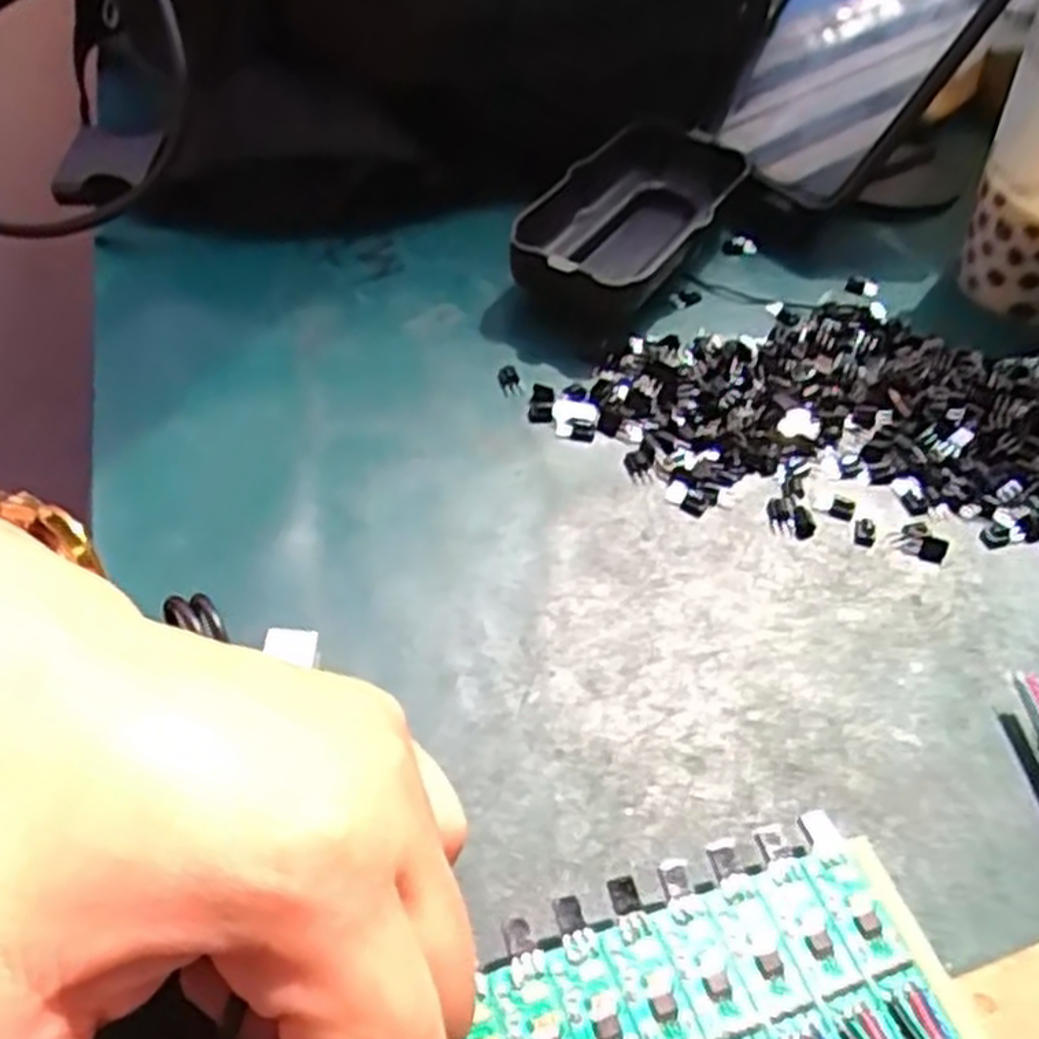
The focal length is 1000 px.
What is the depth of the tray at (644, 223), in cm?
36.8
